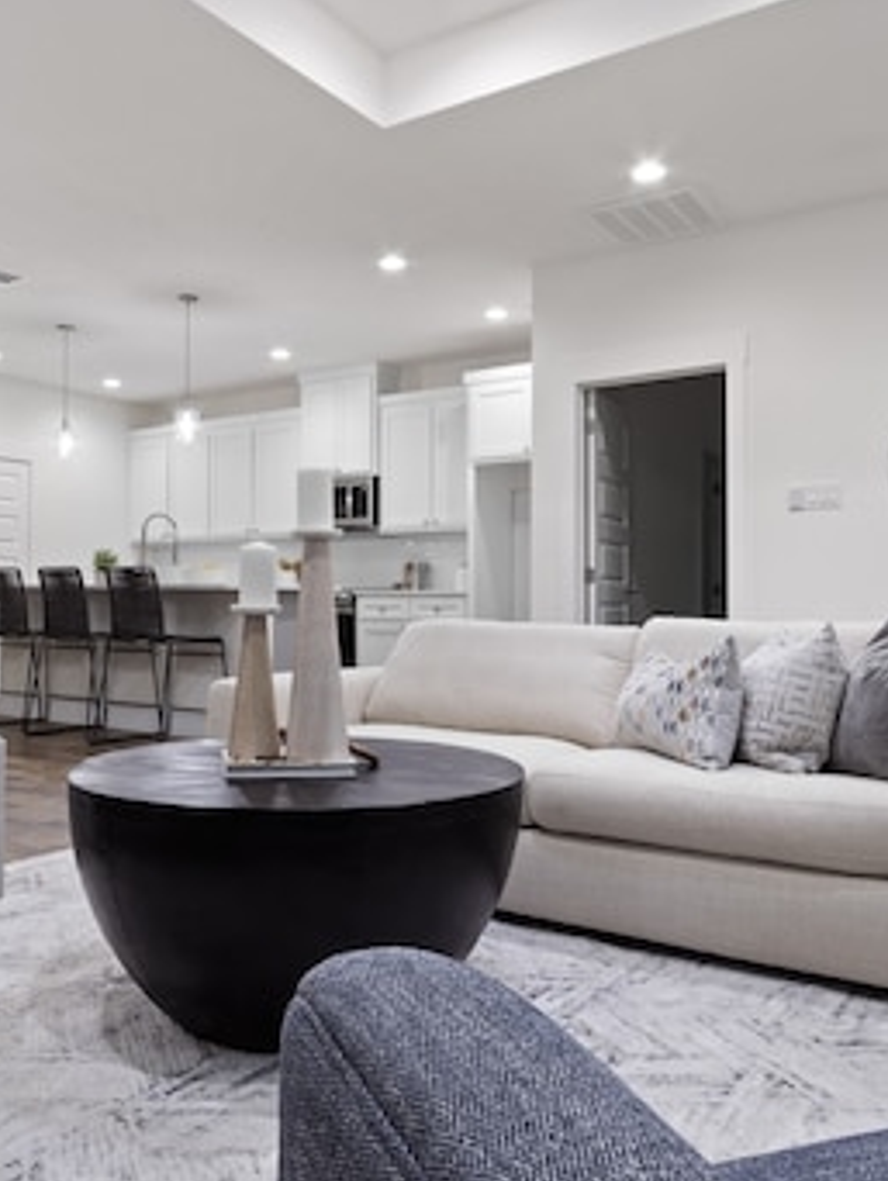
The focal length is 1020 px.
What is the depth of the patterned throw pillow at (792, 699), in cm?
254.5
